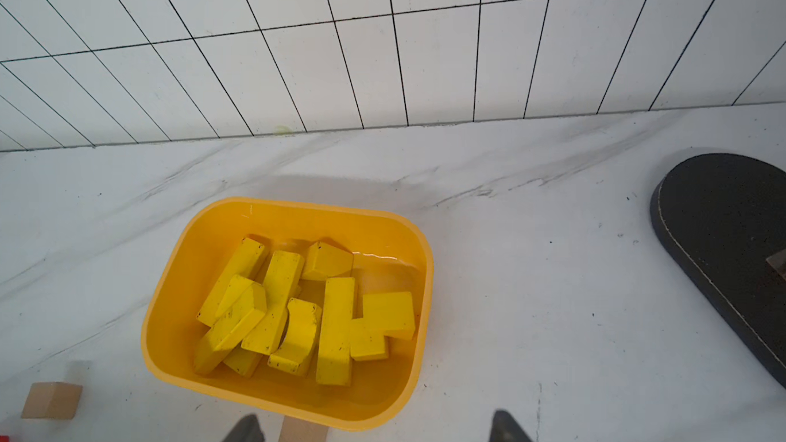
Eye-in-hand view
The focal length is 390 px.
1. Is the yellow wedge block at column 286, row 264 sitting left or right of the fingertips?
left
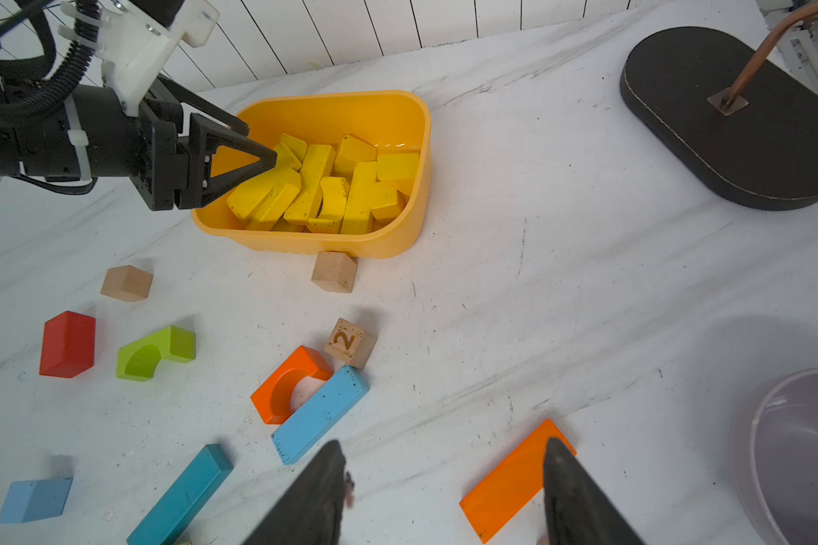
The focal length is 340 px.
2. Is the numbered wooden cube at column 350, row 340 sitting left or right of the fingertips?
left
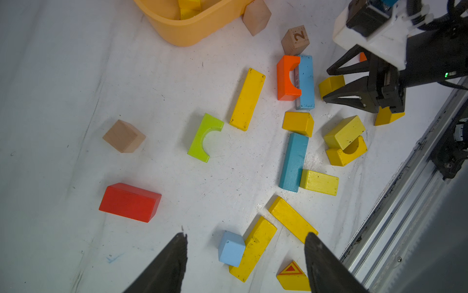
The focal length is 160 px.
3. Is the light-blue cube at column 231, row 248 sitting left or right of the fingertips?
left
